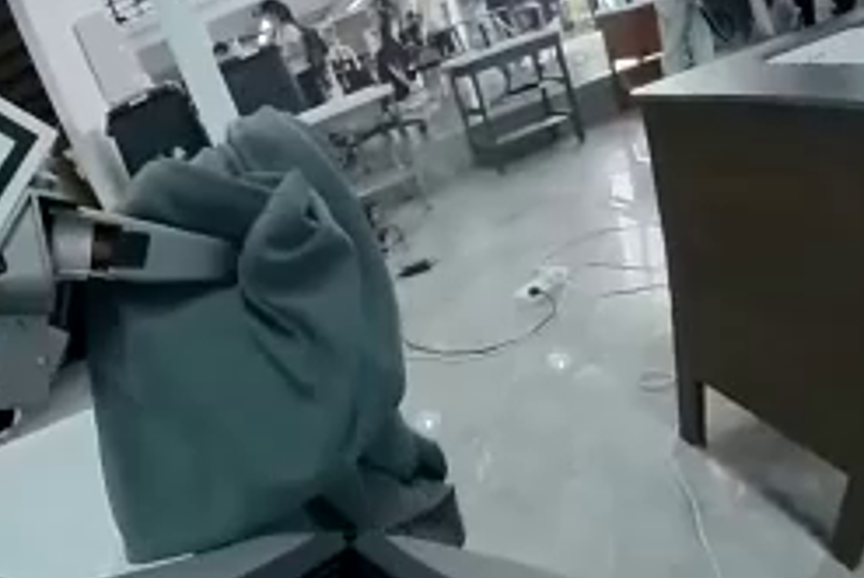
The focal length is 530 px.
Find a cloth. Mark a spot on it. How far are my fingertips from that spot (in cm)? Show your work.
Where the fingertips would meet: pixel (324, 531), depth ≈ 10.7 cm
Cloth: pixel (243, 408), depth ≈ 27.0 cm
Forward = object depth - fingertip depth = 27.0 - 10.7 = 16.3 cm
Right of the fingertips ≈ -5.3 cm
Down from the fingertips ≈ 1.3 cm
Distance = √(forward² + right² + down²) = √(16.3² + (-5.3)² + 1.3²) = 17.2 cm
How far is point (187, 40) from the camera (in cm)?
284.2
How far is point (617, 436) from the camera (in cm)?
111.0
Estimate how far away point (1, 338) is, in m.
0.232
